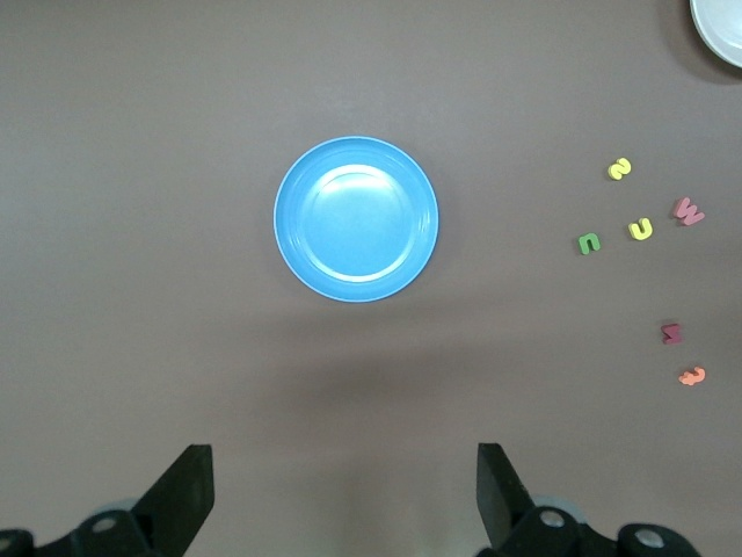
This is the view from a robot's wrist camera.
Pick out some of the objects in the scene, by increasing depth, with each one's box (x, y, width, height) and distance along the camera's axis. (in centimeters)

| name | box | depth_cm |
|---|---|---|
| blue plate | [274, 137, 164, 165] | 55.5 |
| pink letter | [674, 197, 31, 29] | 55.6 |
| yellow letter | [628, 218, 25, 22] | 56.2 |

